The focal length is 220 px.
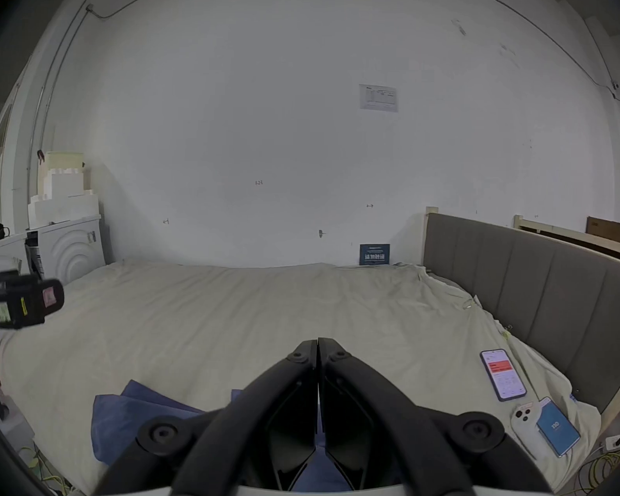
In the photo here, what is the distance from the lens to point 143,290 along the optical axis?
2.624 feet

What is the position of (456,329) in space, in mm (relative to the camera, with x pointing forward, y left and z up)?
(517, -416, -237)

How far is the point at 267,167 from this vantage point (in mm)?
1140

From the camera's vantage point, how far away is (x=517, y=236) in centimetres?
44.3

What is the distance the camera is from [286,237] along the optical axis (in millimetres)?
1221

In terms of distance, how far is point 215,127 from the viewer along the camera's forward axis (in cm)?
109.1

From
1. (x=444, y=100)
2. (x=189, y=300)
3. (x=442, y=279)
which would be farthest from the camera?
(x=444, y=100)

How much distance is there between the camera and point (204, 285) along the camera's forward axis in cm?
90.5

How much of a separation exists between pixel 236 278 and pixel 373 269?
26.63 inches

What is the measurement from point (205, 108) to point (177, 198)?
56.9cm

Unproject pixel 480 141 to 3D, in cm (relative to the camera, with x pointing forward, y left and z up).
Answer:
(103.3, -108.3, 68.6)

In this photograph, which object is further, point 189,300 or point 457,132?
point 457,132

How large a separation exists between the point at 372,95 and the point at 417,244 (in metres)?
0.904

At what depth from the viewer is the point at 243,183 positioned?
116.3 cm

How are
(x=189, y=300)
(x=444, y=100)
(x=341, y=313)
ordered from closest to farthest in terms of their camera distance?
(x=341, y=313)
(x=189, y=300)
(x=444, y=100)

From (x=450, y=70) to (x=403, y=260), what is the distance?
1309 millimetres

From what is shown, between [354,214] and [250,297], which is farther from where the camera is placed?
[354,214]

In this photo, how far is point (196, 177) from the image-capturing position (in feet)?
3.813

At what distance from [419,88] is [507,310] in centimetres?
125.8

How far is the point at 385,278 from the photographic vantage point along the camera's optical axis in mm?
962

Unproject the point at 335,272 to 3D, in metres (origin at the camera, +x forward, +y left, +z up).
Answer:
(1.069, -0.125, -0.120)

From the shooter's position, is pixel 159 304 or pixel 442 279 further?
pixel 442 279

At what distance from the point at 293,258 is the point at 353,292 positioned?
495 mm
